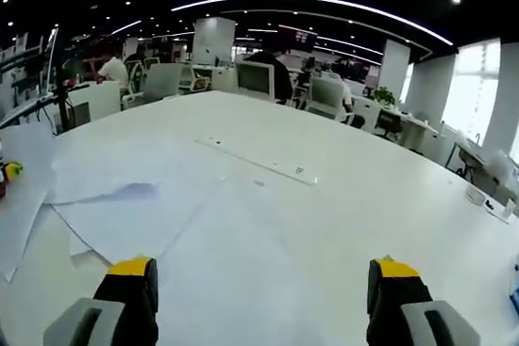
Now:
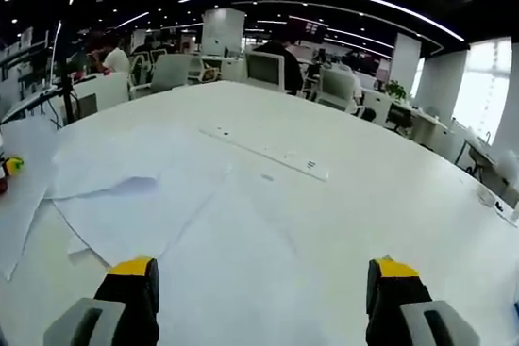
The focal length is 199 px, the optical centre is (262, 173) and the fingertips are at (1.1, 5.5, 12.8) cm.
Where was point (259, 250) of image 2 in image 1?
[252, 251]
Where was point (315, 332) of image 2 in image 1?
[313, 333]
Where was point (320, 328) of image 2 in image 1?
[317, 330]
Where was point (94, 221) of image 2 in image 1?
[96, 224]
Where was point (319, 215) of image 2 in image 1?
[308, 217]
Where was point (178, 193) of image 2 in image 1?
[175, 199]
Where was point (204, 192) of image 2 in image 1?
[199, 198]
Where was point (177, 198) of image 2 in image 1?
[175, 203]
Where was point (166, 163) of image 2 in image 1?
[161, 171]
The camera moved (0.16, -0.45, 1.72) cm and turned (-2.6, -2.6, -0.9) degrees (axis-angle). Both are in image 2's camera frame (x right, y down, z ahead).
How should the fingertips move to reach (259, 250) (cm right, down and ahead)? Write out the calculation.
In image 1: (252, 251)
Lens distortion: small
Corrected for the turn = (252, 251) rotated by (2.6, 2.6, 0.9) degrees = (260, 241)
Parallax in y = 241 − 250 = -9 px, too small to triangulate
Depth ≈ 20.7 cm
Right of the camera ≈ -0.4 cm
Down from the camera ≈ 8.4 cm
Offset = (right, down, depth) − fingertips = (-0.4, 8.4, 20.7) − (1.1, 5.5, 12.8) = (-1.5, 2.9, 7.9) cm
Would closing now pinch that exact spot? no
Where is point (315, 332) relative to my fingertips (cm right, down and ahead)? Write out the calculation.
In image 1: (313, 333)
Lens distortion: too large to triangulate
Depth ≈ 13.3 cm
Right of the camera ≈ 4.8 cm
Down from the camera ≈ 14.4 cm
Offset = (right, down, depth) − fingertips = (4.8, 14.4, 13.3) − (1.1, 5.5, 12.8) = (3.7, 8.9, 0.5) cm
Would closing now pinch that exact spot? no
